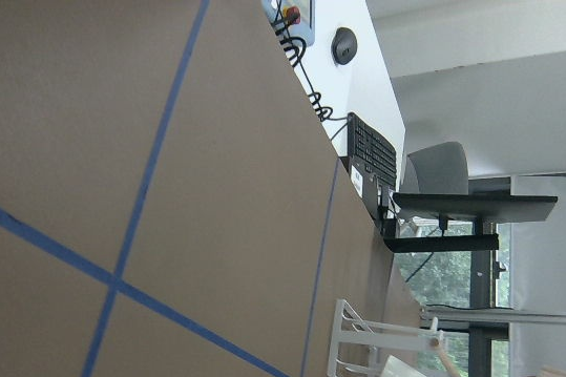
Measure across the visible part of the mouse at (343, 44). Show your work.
Actual size ≈ 8.6 cm
Edge pixels: (343, 27), (343, 64)
Size in pixels = 64 - 27 = 37 px
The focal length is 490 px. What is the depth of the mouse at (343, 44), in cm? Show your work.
Distance = focal length × actual size / size in pixels = 490 × 8.6 / 37 = 113.9 cm
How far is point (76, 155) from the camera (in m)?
0.356
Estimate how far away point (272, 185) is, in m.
0.633
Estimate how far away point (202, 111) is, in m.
0.494
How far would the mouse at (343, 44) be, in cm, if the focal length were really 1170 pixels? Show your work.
Distance = focal length × actual size / size in pixels = 1170 × 8.6 / 37 = 271.9 cm
